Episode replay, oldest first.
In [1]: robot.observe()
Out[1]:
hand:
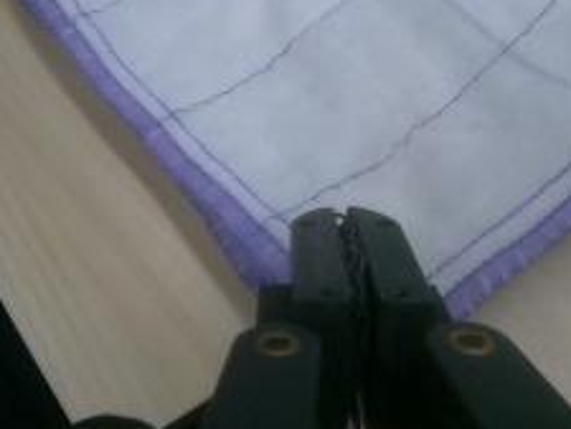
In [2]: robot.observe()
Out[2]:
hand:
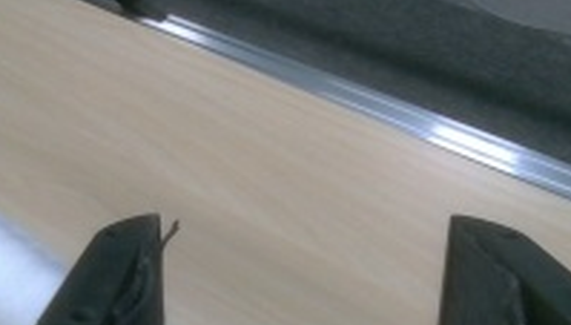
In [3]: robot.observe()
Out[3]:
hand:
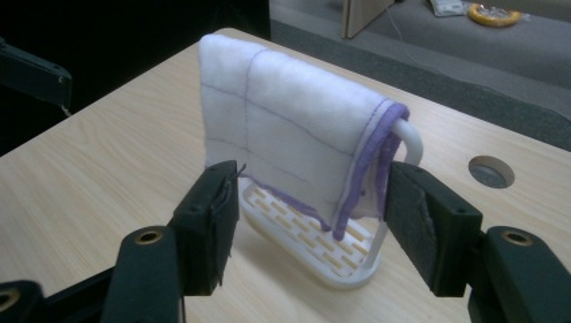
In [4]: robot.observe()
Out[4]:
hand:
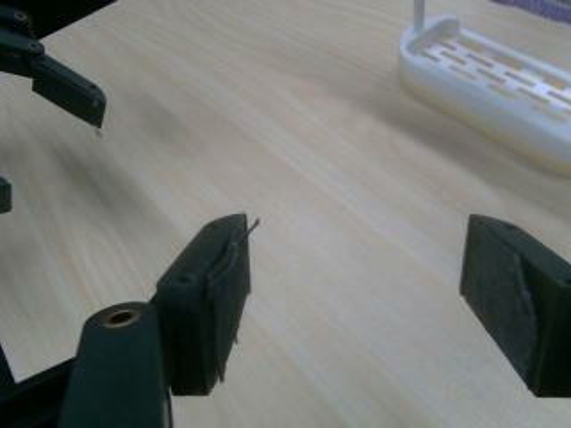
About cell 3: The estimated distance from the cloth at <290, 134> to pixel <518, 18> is 84 inches.
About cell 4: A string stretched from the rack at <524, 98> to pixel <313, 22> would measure 8 inches.
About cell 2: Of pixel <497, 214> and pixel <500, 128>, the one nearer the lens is pixel <497, 214>.
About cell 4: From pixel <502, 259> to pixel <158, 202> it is 9 inches.
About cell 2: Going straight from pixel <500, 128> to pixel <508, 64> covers 8 inches.
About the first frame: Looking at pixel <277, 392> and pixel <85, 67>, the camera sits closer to pixel <277, 392>.
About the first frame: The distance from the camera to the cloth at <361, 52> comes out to 6 inches.
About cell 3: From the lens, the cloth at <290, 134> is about 7 inches away.
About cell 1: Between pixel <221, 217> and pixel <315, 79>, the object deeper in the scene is pixel <315, 79>.
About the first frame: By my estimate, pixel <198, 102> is 6 inches from the camera.
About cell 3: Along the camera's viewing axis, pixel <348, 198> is 7 inches out.
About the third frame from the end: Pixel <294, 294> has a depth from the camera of 14 inches.
